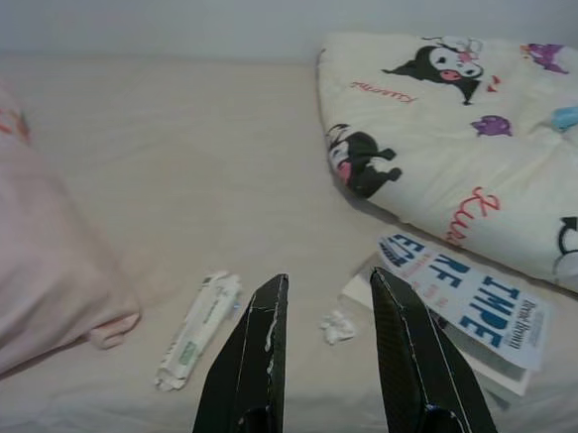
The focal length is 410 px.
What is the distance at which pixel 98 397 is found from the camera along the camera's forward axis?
39.7 cm

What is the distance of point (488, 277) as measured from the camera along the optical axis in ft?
1.561

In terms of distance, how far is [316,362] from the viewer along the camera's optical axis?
1.344ft

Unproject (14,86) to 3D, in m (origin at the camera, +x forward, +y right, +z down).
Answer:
(0.853, -0.567, -0.268)

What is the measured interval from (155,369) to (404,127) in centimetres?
50.9

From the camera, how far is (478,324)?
0.400 m

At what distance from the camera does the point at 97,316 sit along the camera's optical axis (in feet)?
1.360

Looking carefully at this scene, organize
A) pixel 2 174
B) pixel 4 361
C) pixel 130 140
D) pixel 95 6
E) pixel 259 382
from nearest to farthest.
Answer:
pixel 259 382
pixel 4 361
pixel 2 174
pixel 130 140
pixel 95 6

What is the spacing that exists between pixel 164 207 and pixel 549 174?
525 mm

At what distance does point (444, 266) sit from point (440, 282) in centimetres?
4.1

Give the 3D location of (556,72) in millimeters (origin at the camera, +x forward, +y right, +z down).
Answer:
(862, 583, -313)

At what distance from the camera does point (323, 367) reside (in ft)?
1.333

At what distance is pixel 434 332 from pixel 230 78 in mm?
914

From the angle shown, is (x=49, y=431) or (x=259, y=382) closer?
(x=259, y=382)

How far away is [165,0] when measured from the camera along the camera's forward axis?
0.894 metres

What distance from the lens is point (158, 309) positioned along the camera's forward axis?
463mm

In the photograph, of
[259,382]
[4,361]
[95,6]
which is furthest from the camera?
[95,6]

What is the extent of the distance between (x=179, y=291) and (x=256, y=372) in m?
0.428

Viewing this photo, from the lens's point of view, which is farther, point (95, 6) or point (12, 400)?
point (95, 6)

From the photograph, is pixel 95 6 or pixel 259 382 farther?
pixel 95 6

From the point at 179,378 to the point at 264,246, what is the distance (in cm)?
19.9

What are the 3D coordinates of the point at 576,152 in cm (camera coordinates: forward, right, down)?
(54.1, 39.4, -8.8)

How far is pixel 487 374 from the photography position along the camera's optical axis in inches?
14.98
